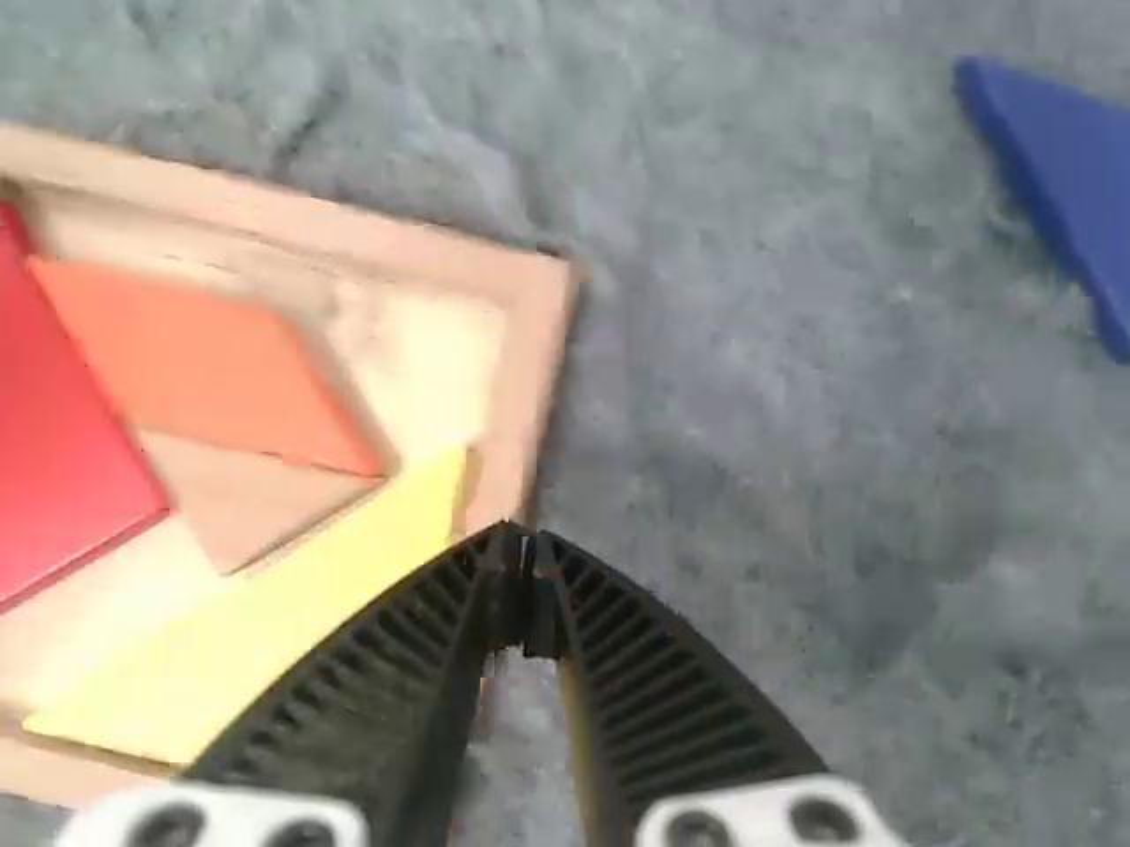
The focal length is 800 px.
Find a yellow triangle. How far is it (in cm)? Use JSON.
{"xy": [163, 697], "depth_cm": 15.5}
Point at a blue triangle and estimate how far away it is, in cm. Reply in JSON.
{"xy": [1056, 140], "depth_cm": 15.8}
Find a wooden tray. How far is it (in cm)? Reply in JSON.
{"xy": [445, 325], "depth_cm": 16.1}
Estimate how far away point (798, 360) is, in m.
0.16
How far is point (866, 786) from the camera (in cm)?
16.0
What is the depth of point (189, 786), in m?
0.07
